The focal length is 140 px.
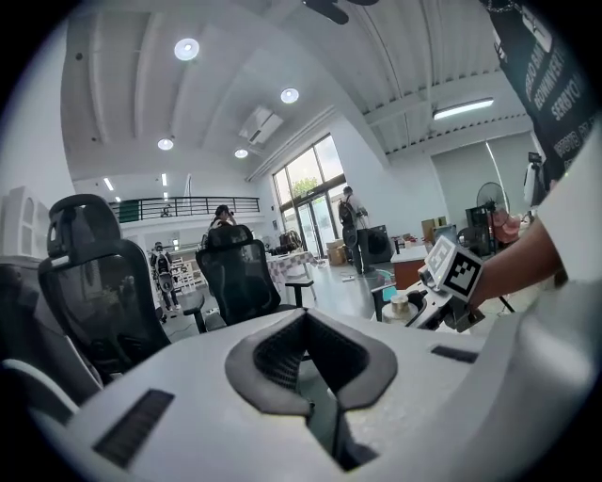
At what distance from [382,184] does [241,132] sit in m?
5.181

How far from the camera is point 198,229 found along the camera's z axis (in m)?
5.319

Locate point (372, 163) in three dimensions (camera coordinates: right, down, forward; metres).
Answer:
(2.011, -2.221, 3.594)

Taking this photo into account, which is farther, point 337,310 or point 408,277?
point 337,310

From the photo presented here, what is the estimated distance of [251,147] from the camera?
5188 millimetres

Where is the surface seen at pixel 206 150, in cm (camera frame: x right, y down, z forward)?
(-432.4, -405.6, 507.4)

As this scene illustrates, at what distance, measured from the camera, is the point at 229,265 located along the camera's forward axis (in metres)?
0.942

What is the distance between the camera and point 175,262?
464.7cm

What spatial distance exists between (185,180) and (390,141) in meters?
7.432

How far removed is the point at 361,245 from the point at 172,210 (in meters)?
6.705

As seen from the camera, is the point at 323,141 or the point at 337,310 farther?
the point at 323,141

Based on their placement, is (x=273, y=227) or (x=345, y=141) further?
(x=273, y=227)

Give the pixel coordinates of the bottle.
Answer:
(402, 304)

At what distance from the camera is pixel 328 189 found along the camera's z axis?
4.902 metres

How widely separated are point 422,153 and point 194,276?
29.943 feet

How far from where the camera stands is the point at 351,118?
5.093ft

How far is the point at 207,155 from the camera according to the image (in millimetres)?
5334

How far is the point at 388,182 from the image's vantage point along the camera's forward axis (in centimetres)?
342.3
